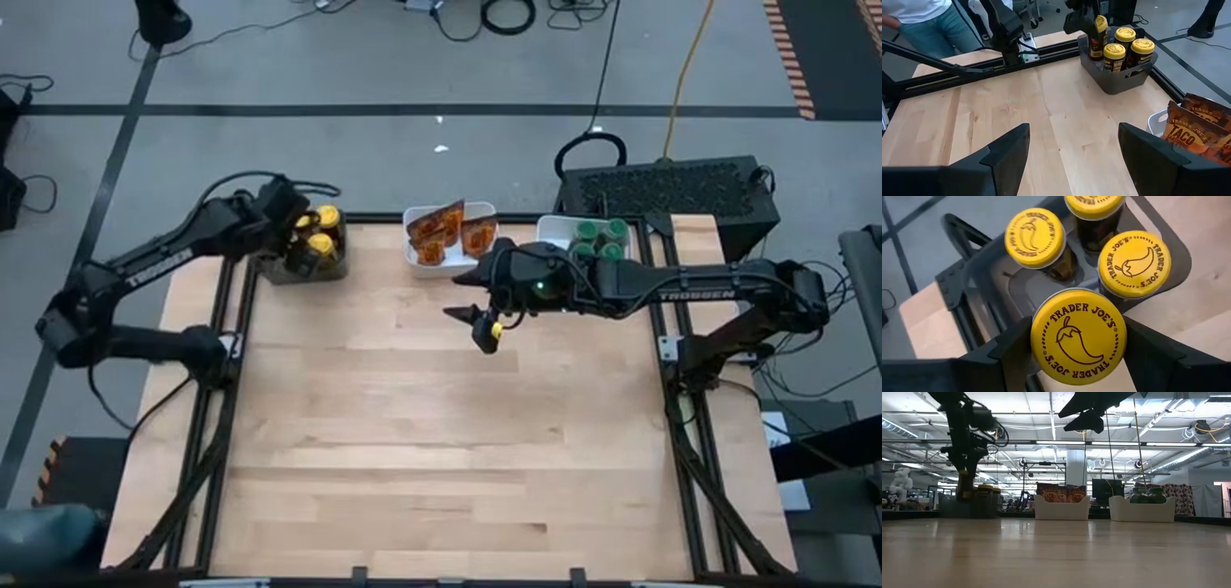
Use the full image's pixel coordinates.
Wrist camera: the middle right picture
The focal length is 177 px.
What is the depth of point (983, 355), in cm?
6.0
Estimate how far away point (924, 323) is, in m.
0.292
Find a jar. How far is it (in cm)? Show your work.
Position in the image: (1078, 335)
Edge pixels: (1031, 336), (1126, 336)
Span in pixels = 1126 − 1031 = 95 px
Actual span ≈ 4.7 cm
Depth = focal length × actual span ÷ span in pixels = 177 × 4.7 ÷ 95 = 8.8 cm
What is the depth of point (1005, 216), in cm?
121.7
